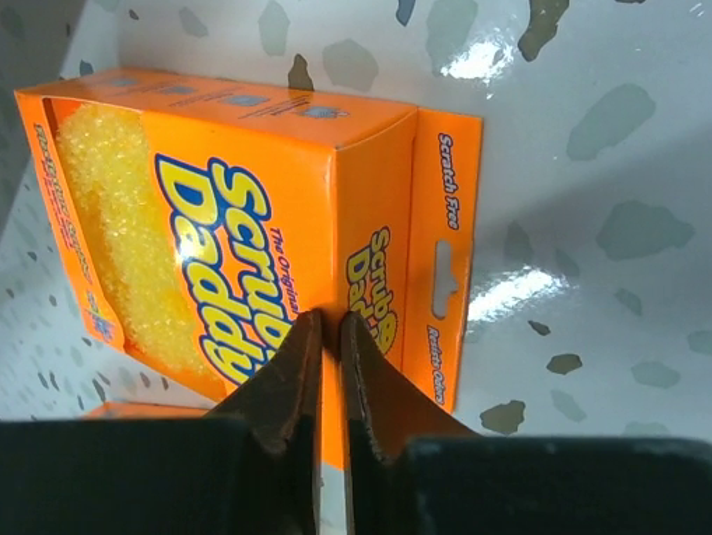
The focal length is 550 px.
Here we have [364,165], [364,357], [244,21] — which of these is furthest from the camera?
[244,21]

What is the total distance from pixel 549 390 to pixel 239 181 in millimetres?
106

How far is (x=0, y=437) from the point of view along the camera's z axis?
0.108ft

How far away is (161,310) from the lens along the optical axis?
188 millimetres

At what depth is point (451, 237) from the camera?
156 mm

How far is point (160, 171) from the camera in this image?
0.154 m

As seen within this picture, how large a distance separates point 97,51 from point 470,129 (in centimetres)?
15.9

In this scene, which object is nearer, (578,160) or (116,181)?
(578,160)

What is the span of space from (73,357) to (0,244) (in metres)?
0.089

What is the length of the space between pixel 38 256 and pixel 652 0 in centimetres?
33.8

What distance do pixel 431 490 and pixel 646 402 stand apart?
137mm

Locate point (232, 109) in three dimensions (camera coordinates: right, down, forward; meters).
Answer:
(-0.033, -0.042, 0.145)

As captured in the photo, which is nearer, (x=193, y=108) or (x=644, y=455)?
(x=644, y=455)

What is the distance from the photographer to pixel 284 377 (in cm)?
9.6

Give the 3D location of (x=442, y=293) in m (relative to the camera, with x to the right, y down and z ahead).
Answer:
(0.026, 0.008, 0.166)

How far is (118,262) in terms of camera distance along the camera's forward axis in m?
0.190

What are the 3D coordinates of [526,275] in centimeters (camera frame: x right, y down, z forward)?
(4.6, 0.2, 15.1)

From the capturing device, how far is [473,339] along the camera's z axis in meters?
0.170

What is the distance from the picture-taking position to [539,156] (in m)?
0.135

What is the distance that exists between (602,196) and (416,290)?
6.1 cm

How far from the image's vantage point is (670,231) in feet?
0.413

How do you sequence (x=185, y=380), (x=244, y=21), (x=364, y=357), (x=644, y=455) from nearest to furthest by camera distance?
1. (x=644, y=455)
2. (x=364, y=357)
3. (x=244, y=21)
4. (x=185, y=380)

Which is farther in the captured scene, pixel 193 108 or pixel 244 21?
pixel 244 21
